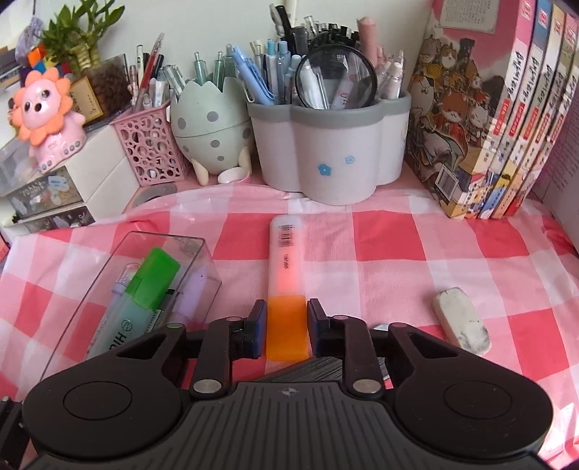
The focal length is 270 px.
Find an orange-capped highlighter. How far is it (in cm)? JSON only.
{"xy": [286, 343], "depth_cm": 12.8}
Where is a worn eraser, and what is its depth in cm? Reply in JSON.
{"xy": [465, 330], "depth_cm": 13.2}
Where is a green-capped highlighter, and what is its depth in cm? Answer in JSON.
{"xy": [135, 309], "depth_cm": 13.8}
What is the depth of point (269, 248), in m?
0.207
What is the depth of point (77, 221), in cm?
22.4
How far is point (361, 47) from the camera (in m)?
0.157
